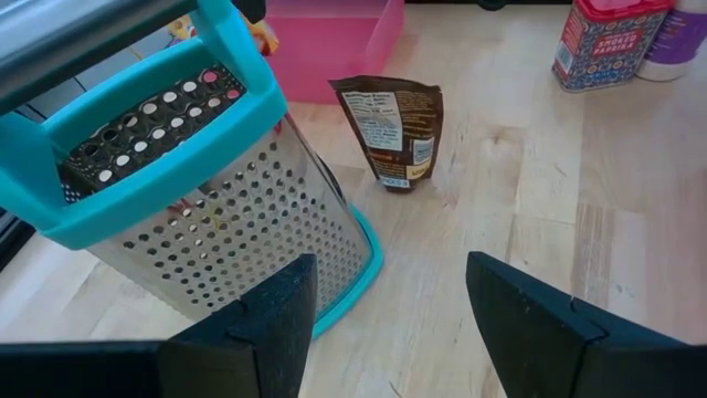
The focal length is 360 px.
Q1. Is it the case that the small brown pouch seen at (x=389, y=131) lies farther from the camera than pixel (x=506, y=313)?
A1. yes

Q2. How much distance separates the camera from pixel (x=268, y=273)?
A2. roughly 210 mm

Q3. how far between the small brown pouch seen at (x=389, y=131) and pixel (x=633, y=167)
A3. roughly 208 mm

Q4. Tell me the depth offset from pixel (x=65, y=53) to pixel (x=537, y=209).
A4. roughly 175 mm

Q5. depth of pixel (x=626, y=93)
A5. roughly 339 mm

